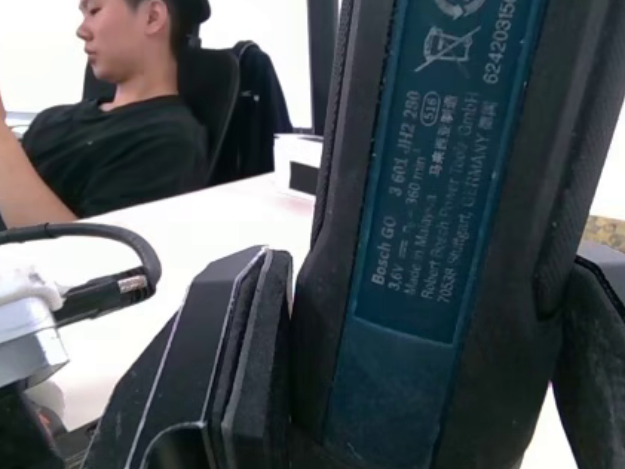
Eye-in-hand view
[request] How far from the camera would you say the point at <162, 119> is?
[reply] 35.8 inches
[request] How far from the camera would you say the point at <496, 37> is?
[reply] 2.4 inches
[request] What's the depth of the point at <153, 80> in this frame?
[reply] 37.9 inches
